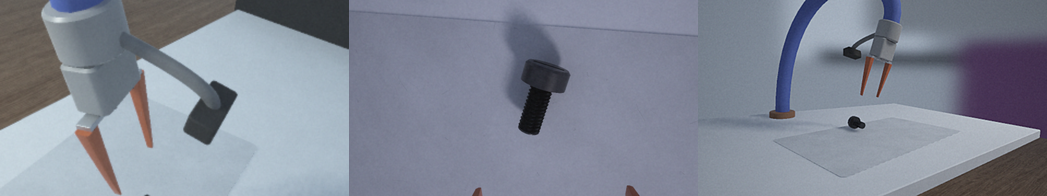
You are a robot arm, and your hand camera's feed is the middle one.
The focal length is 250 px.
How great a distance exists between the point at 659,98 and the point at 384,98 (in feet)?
0.863

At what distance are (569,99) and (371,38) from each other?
199mm

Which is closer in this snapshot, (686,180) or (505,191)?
(686,180)

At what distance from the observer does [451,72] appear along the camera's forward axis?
235 millimetres

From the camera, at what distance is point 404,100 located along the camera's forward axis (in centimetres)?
25.2

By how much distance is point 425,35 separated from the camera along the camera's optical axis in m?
0.231

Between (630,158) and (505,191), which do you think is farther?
(505,191)

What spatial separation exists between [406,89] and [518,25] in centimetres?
13.0

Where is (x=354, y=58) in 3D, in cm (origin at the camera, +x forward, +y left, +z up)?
(25.1, 17.1, 4.0)

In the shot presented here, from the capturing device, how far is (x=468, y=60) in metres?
0.229

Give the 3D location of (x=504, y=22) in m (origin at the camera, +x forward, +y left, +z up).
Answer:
(0.216, 0.016, 0.066)

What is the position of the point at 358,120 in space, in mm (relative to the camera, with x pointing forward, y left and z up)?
(269, 178, -25)

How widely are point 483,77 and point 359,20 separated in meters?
0.132

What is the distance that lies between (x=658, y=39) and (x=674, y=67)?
2.7cm

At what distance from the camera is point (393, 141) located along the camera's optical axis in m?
0.267

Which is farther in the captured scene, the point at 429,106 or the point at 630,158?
the point at 429,106

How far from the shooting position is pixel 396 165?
0.900 ft

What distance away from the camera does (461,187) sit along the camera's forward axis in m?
0.266

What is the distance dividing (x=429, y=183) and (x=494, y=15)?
0.629ft

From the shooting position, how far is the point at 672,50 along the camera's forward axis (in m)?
0.195

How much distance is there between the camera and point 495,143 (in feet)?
0.804
